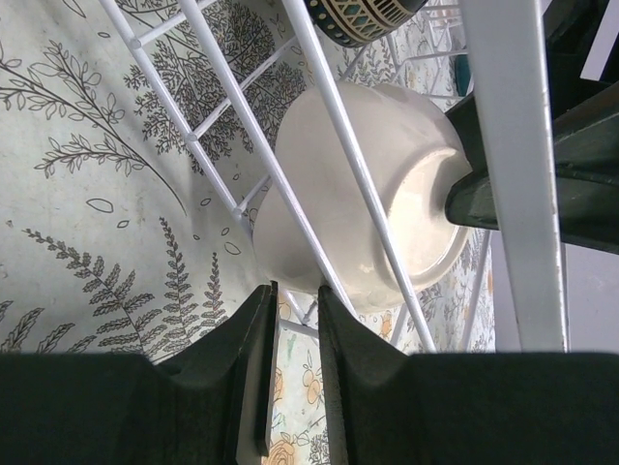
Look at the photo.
Of pixel (x=361, y=359) and pixel (x=49, y=155), the more distant from the viewpoint is pixel (x=49, y=155).
Measured from the camera, pixel (x=243, y=263) is 7.1 inches away.
Comparing how far pixel (x=241, y=293) and pixel (x=406, y=210) are from the camera, the farther is pixel (x=241, y=293).
Seen from the camera, pixel (x=422, y=147) lies at a depth of 5.4 inches.
